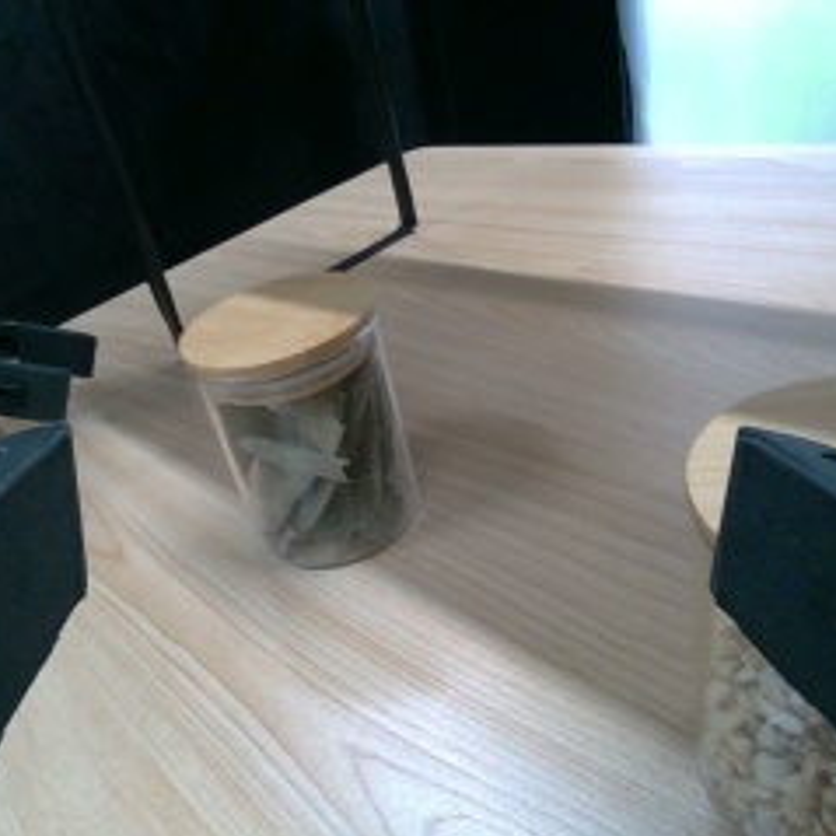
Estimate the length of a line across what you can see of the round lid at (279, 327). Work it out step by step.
Physical span ≈ 6.2 cm
Opposite edges: (186, 359), (372, 297)
Apparent span = √((372 - 186)² + (359 - 297)²) = 196 px
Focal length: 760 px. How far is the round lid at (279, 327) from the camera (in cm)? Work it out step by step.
Distance = focal length · physical span / apparent span = 760 · 6.2 / 196 = 24.0 cm
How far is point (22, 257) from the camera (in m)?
1.25
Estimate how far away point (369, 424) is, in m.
0.25
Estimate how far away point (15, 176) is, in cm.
120.7
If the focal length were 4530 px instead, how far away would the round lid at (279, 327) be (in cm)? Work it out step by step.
Distance = focal length · physical span / apparent span = 4530 · 6.2 / 196 = 143.3 cm
